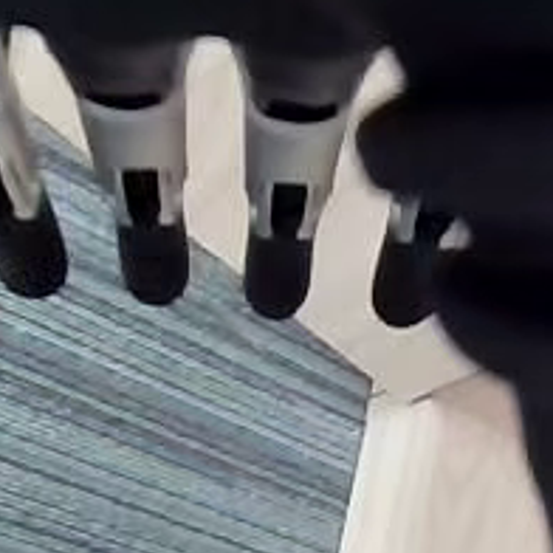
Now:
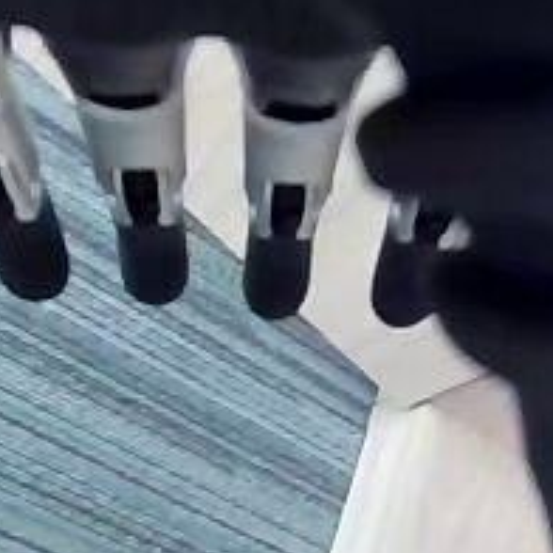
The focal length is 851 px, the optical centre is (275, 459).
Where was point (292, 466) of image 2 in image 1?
[291, 472]
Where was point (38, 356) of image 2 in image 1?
[14, 383]
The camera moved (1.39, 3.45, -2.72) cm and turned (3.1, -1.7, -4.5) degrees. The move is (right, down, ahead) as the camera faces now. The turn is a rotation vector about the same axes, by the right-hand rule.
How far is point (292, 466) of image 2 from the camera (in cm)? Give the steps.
In image 1: (291, 472)
Lens distortion: small
Without the rotation = (291, 472) rotated by (-3.1, 1.7, 4.5) degrees = (313, 520)
Disparity in y = 520 - 466 = 54 px
Pixels from centre = 520 - 459 = 61 px
Depth = (focal length * move down - pixels from centre * move ahead) / disparity = (851 * 3.45 - 61 * (-2.72)) / 54 = (2935.95 - (-165.92)) / 54 = 3101.87 / 54 = 57.4 cm
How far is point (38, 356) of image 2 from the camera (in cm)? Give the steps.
In image 1: (14, 383)
Lens distortion: small
Without the rotation = (14, 383) rotated by (-3.1, 1.7, 4.5) degrees = (47, 411)
Disparity in y = 411 - 356 = 55 px
Pixels from centre = 411 - 459 = -48 px
Depth = (focal length * move down - pixels from centre * move ahead) / disparity = (851 * 3.45 - (-48) * (-2.72)) / 55 = (2935.95 - 130.56) / 55 = 2805.39 / 55 = 51.0 cm
